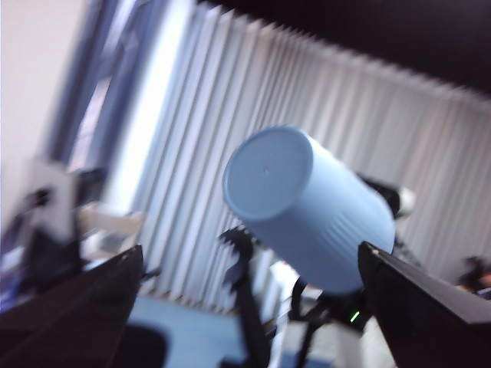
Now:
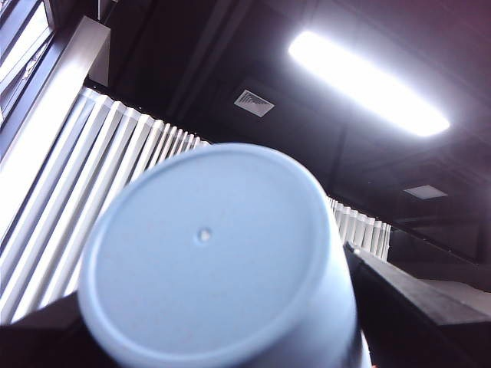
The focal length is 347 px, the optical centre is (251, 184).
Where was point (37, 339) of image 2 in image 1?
on the gripper
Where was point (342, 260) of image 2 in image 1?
moved
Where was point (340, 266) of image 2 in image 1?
moved
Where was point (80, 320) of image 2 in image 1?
on the gripper
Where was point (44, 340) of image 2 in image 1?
on the gripper
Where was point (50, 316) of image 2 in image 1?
on the gripper
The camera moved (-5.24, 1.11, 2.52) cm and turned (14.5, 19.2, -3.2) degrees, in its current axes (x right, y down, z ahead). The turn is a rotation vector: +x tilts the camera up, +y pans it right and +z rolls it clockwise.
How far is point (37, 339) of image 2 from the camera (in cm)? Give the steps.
Match in image 1: it moves with the camera, so can't triangulate
Depth by eye: about 7.0 cm
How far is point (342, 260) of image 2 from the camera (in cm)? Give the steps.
Match in image 1: it moved, so can't triangulate
Depth by eye: about 8.6 cm
